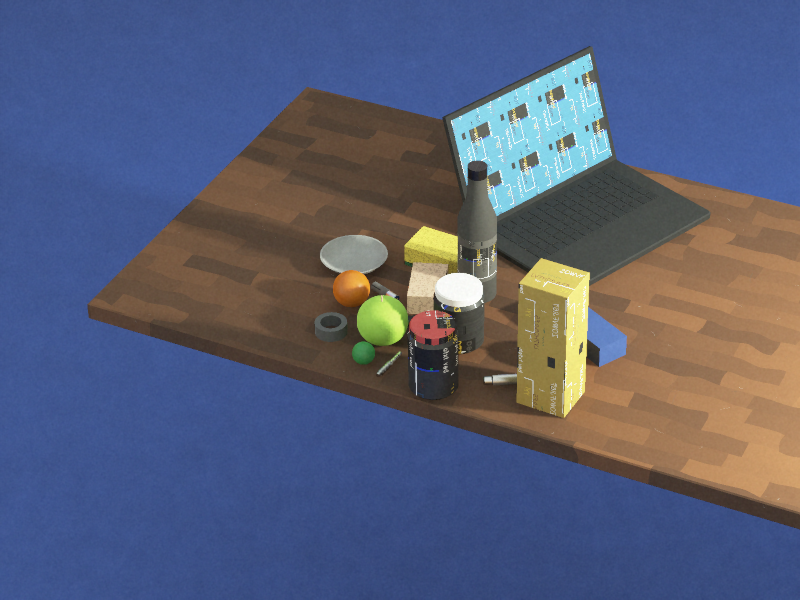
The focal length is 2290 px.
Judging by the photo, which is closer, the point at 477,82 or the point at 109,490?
the point at 109,490

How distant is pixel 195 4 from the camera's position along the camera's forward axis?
5996 millimetres

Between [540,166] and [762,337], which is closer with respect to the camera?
[762,337]

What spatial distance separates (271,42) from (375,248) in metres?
2.323

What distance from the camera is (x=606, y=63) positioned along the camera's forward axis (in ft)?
18.747

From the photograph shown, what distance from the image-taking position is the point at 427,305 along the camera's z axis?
3459mm

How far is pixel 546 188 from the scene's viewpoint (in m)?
3.704

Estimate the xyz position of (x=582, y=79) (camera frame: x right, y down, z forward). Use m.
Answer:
(0.297, -0.359, 3.718)

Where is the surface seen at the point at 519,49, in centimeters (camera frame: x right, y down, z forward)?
(30.2, -63.3, 577.8)

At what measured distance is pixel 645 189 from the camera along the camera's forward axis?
371.5cm

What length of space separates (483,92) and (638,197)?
76.90 inches

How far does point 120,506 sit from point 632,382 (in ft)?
4.608

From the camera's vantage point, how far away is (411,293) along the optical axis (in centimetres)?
345.6

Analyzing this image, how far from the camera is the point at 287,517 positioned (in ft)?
14.296

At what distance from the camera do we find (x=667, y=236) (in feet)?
11.837

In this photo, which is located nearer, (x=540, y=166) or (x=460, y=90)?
(x=540, y=166)

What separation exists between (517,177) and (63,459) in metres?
1.304
